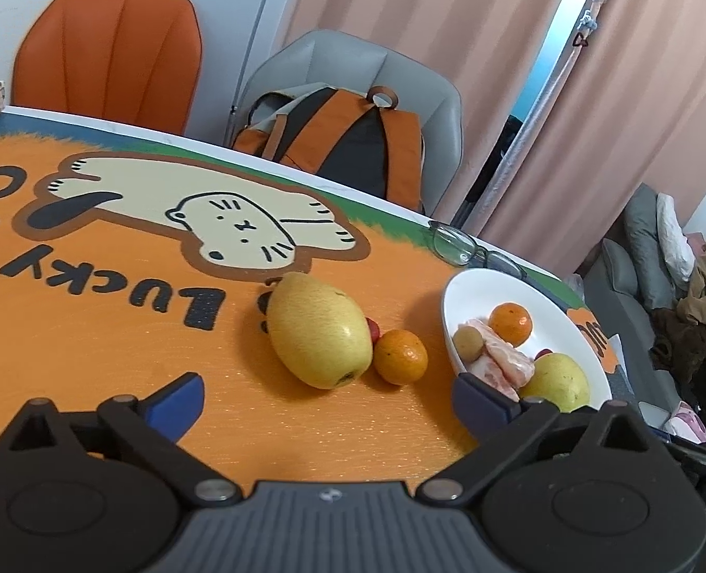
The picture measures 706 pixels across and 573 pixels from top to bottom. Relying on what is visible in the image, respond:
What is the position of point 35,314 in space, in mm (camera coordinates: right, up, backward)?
(-209, -19, -192)

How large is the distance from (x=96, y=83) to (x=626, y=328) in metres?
2.192

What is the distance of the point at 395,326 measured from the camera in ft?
1.069

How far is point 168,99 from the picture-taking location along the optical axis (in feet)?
2.545

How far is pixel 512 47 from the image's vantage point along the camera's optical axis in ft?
4.015

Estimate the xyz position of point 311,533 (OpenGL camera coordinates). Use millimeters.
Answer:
(-6, -37, -50)

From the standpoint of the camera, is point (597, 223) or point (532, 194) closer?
point (532, 194)

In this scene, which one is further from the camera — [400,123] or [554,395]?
[400,123]

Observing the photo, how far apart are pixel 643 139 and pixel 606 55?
0.513 m

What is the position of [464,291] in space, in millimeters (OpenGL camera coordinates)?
(102, -5, -347)

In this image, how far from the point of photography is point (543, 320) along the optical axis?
378mm

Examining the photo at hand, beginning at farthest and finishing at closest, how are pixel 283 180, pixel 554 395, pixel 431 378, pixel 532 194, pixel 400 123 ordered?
pixel 532 194, pixel 400 123, pixel 283 180, pixel 431 378, pixel 554 395

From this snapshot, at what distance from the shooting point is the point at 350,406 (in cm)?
25.0

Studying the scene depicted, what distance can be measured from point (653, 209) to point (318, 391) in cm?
227.8

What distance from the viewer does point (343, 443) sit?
8.92 inches

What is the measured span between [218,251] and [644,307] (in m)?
2.111

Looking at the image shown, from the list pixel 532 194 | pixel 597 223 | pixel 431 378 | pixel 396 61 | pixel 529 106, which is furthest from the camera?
pixel 597 223

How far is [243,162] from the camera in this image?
436 millimetres

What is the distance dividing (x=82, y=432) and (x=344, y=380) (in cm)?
16.6

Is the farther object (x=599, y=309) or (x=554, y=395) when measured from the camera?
(x=599, y=309)

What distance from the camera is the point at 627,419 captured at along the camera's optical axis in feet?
0.253

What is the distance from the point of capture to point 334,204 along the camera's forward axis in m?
0.440

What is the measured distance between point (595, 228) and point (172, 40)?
6.652 feet
